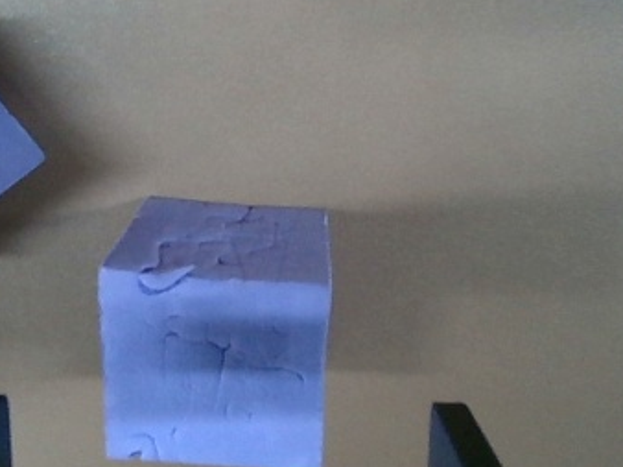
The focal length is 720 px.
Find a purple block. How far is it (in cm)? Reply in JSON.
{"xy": [214, 333], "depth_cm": 19.1}
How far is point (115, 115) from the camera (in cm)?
23.7
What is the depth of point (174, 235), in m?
0.213
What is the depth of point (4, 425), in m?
0.149
